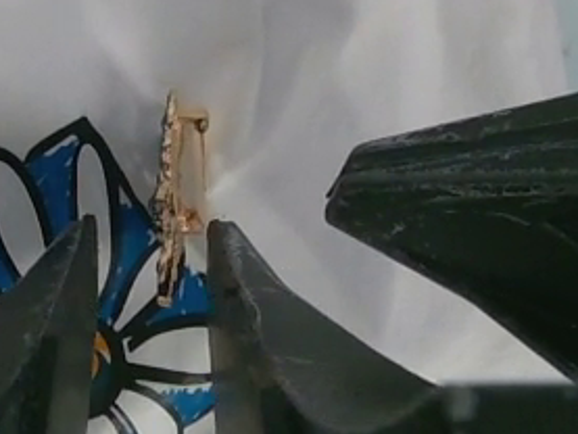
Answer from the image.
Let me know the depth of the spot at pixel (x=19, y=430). It's 6.4 centimeters away.
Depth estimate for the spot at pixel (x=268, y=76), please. It's about 17.9 centimeters away.
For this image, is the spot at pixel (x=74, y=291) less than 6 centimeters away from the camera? no
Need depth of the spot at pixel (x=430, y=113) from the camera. Estimated at 22.2 centimeters.
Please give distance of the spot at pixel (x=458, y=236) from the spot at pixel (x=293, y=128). Roughly 6.6 centimeters.
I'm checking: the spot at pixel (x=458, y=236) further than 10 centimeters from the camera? yes
